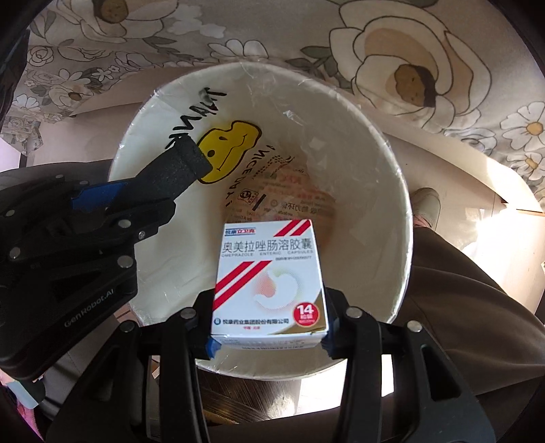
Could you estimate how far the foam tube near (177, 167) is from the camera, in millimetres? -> 123 mm
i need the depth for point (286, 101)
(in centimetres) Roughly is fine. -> 13 cm
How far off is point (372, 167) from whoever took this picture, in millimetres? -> 119 mm
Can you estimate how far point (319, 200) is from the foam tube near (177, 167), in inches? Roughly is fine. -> 11 in
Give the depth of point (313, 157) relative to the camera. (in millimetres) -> 198 mm
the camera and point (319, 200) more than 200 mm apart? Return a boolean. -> true
